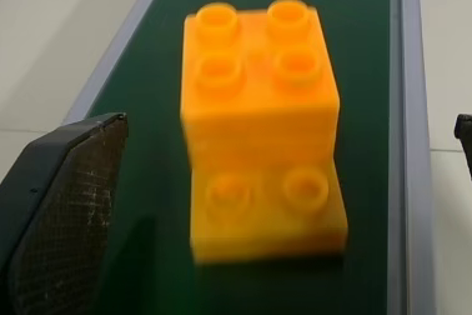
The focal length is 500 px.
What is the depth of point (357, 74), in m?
0.129
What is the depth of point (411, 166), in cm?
10.9
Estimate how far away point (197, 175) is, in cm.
9.8
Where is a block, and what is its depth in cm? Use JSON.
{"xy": [260, 125], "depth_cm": 9.2}
